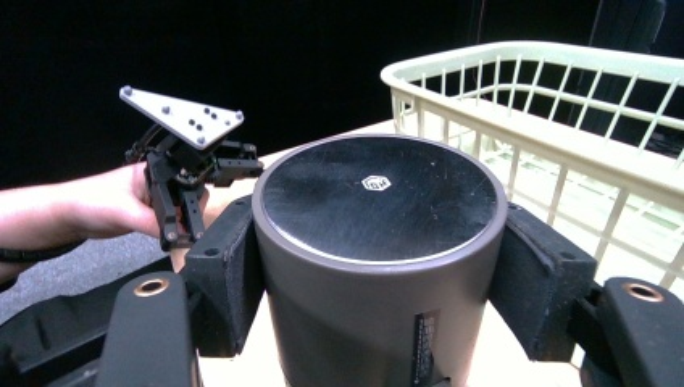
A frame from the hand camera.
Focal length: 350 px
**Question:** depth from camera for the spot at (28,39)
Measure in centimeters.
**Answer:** The spot at (28,39) sits about 92.9 centimeters away.

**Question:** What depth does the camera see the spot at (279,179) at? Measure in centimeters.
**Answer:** The camera is 9.1 centimeters from the spot at (279,179).

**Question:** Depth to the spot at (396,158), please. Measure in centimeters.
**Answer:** Close to 10.1 centimeters.

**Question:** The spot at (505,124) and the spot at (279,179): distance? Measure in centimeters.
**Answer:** My estimate is 16.6 centimeters.

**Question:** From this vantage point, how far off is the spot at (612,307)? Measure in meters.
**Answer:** That's 0.061 meters.

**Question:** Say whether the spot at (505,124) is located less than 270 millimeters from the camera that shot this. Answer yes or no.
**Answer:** yes

